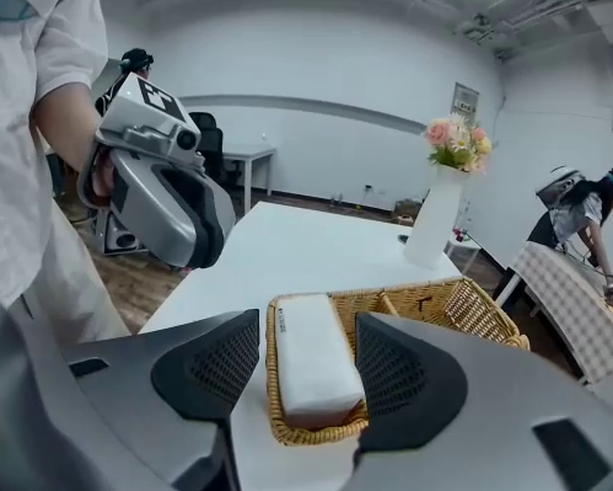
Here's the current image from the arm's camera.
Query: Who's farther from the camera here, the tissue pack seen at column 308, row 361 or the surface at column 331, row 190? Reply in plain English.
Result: the surface at column 331, row 190
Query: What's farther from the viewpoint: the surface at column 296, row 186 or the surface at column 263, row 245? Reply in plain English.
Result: The surface at column 296, row 186 is the farther one.
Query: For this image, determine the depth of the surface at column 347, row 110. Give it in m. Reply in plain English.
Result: Roughly 1.95 m.
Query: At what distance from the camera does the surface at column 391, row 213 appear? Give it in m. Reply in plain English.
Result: 2.66 m.
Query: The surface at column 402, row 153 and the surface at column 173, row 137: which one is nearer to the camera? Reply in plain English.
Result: The surface at column 173, row 137 is nearer.
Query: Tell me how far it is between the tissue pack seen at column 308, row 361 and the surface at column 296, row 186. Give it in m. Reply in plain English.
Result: ~2.64 m
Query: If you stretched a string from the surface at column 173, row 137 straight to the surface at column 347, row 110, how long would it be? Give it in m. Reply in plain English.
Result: Best guess: 2.50 m.
